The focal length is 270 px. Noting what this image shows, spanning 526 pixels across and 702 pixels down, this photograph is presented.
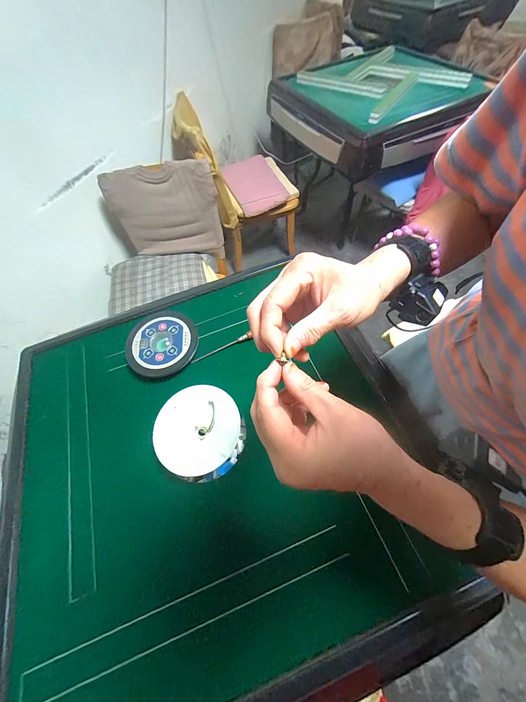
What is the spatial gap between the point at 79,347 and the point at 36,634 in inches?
23.71

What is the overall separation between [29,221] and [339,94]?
168.2cm

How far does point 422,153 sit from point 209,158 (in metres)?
0.970

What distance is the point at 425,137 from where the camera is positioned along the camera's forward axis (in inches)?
45.46

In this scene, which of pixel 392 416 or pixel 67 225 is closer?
pixel 392 416

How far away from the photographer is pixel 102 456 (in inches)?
25.01

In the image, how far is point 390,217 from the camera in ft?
5.801

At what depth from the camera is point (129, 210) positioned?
1089 millimetres

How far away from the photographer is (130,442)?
664 mm

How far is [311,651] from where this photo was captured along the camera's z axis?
0.429m

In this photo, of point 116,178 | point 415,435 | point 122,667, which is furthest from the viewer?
point 116,178

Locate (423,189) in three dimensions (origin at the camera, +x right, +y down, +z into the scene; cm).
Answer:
(77.2, -77.7, 127.4)

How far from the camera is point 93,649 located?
454 millimetres

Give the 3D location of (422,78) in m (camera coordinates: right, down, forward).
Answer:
(0.768, -1.315, 1.278)

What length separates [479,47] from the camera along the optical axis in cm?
139.1

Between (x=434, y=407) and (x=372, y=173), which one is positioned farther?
(x=372, y=173)

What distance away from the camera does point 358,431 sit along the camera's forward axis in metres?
0.196

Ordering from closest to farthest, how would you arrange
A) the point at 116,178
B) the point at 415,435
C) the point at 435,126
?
the point at 415,435, the point at 116,178, the point at 435,126

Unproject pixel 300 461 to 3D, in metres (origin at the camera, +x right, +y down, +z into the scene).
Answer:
(0.026, 0.076, 0.182)

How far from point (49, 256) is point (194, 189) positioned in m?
0.648

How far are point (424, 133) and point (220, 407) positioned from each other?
1.443 meters

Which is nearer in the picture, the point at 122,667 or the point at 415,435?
the point at 122,667

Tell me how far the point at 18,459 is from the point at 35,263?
0.822 m
